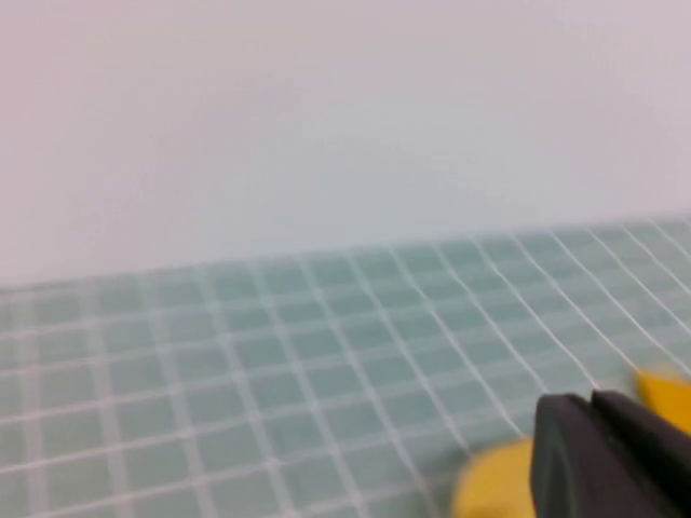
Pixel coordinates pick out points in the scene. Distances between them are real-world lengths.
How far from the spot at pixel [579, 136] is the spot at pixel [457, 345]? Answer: 246 millimetres.
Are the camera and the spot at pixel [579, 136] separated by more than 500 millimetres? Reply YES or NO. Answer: YES.
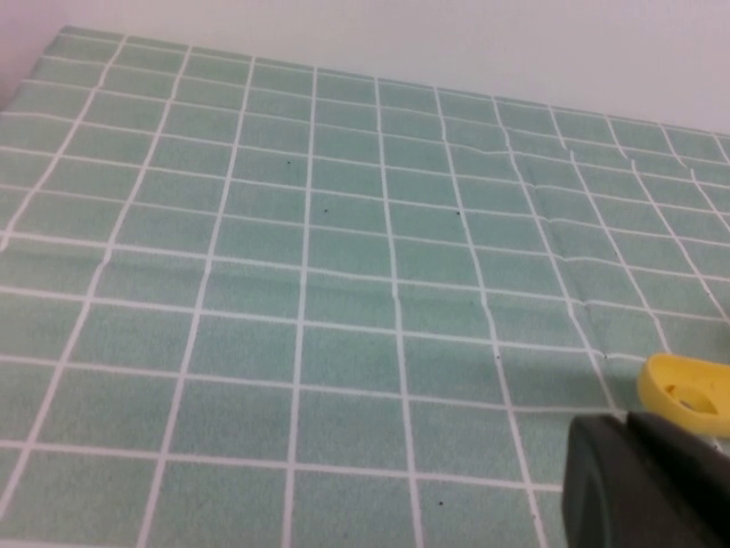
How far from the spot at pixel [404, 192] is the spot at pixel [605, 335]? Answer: 151 millimetres.
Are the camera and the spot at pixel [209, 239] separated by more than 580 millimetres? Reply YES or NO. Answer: NO.
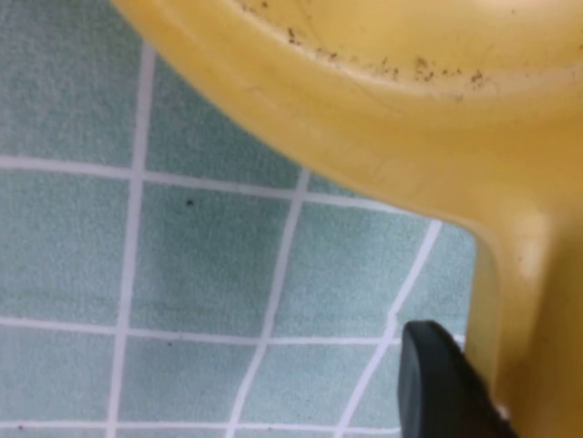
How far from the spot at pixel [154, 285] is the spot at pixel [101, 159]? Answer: 48 millimetres.
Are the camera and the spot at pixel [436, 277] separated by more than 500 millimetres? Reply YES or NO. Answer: NO.
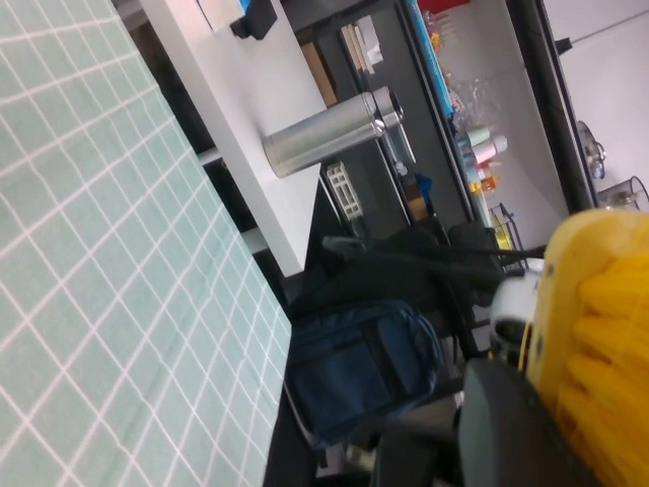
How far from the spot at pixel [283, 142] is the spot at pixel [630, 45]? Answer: 2136 millimetres.
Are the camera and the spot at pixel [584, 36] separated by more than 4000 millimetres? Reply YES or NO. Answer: NO.
